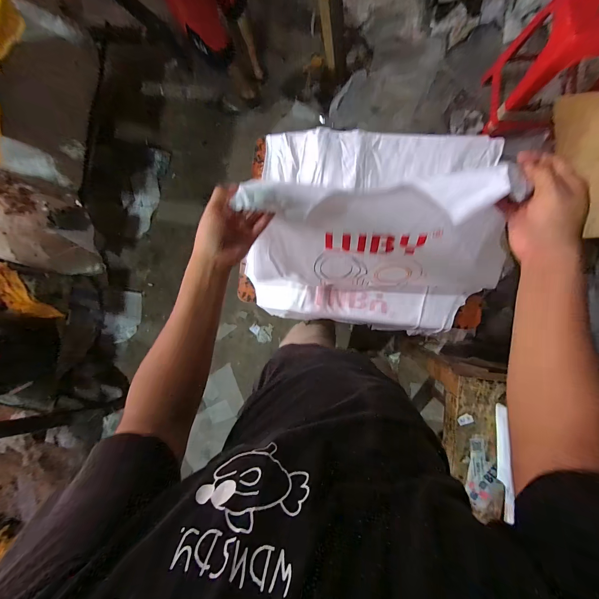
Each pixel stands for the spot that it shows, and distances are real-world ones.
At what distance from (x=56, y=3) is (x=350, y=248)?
1.86 meters

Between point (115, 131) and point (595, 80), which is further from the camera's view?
point (115, 131)

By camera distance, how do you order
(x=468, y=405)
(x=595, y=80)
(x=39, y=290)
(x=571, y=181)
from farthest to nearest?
(x=39, y=290) > (x=595, y=80) > (x=468, y=405) > (x=571, y=181)

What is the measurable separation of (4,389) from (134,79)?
184.6cm

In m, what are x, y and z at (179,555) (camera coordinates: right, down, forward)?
(-0.077, 0.164, 0.175)

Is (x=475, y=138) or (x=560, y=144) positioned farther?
(x=560, y=144)

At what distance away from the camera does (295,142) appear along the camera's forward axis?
2.358 ft

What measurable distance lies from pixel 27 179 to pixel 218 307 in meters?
1.78

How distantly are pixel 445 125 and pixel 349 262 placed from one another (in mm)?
1322

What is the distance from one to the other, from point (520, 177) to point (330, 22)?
1286mm

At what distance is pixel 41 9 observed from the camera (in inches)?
47.03

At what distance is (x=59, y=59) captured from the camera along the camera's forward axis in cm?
131.1

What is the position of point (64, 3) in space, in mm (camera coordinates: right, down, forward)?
(-1083, -1362, 1259)

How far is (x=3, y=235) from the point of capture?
1.37 m

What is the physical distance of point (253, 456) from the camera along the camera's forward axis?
0.24m

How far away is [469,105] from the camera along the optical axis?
1.35 metres

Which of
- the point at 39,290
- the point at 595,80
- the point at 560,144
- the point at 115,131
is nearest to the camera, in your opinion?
the point at 560,144

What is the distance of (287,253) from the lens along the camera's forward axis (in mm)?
560

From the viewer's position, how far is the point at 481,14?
1306 mm

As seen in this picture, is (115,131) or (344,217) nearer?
(344,217)

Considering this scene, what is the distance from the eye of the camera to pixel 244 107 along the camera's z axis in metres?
1.51

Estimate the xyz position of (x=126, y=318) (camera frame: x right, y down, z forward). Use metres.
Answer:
(-1.056, 0.115, 1.666)

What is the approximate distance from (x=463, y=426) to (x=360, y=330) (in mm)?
818
